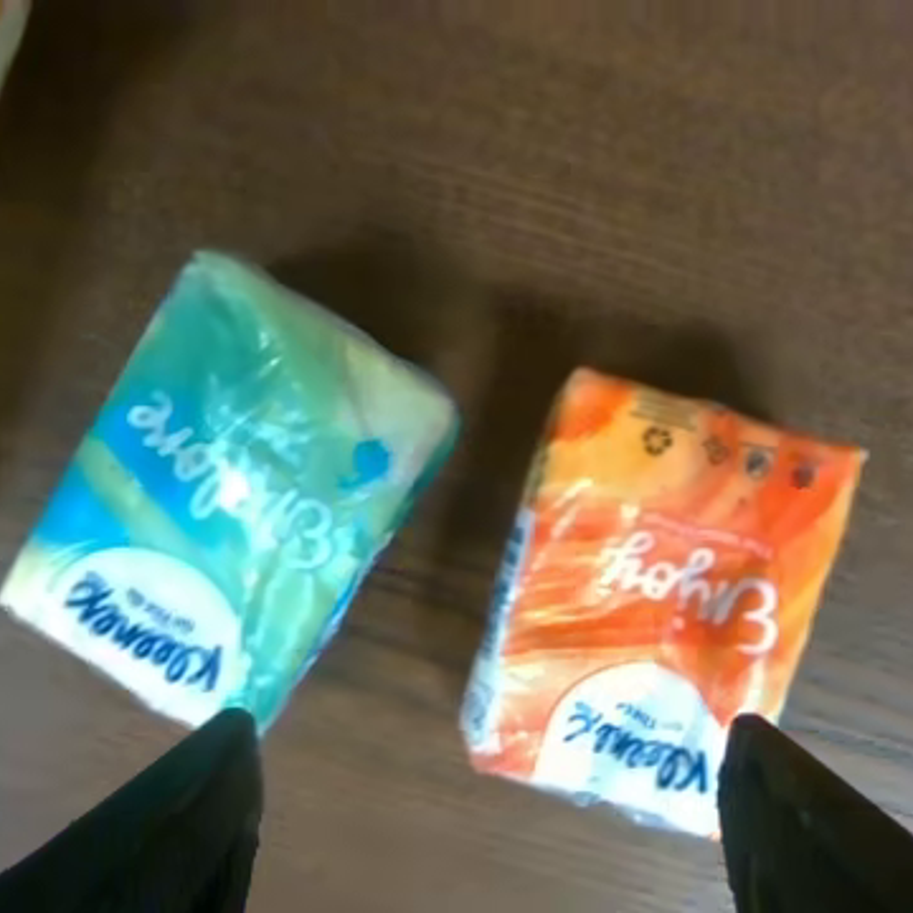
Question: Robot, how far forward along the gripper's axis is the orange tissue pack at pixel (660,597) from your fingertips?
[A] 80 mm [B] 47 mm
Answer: [B] 47 mm

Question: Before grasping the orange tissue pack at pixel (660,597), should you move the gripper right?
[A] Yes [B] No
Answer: [A] Yes

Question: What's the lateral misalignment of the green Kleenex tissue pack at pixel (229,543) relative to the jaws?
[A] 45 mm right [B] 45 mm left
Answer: [B] 45 mm left

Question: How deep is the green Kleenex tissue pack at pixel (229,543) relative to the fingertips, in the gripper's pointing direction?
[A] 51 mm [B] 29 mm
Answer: [A] 51 mm

